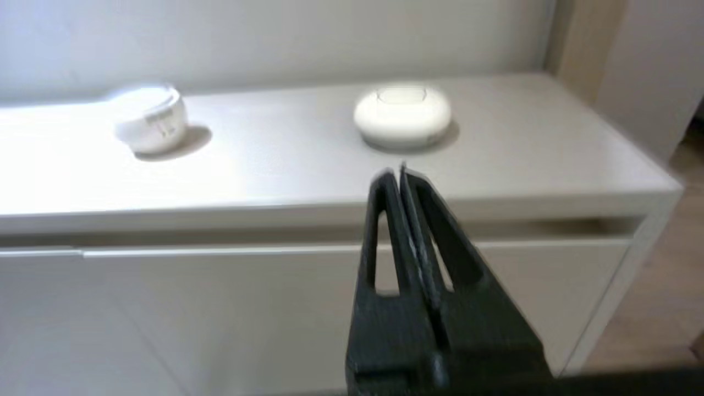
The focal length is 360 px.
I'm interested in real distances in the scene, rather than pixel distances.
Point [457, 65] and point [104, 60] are 55.0 cm apart.
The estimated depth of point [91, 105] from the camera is 53.5 cm.
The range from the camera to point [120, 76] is 56.9 cm.
